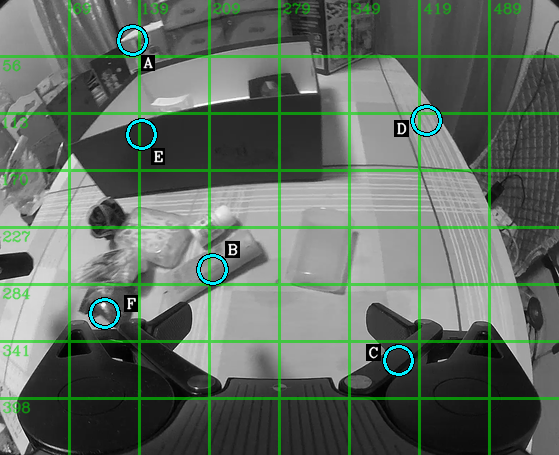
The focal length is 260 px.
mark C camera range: 63 millimeters
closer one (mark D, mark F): Mark F
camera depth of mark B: 262 millimeters
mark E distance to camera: 277 millimeters
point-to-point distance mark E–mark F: 210 millimeters
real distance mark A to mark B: 602 millimeters
